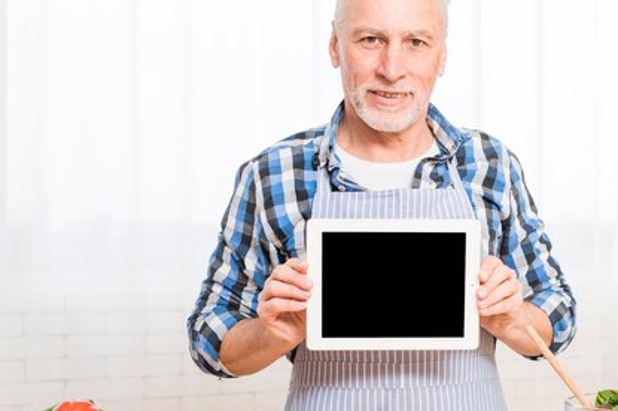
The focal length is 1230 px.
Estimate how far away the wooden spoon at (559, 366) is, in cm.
207.8
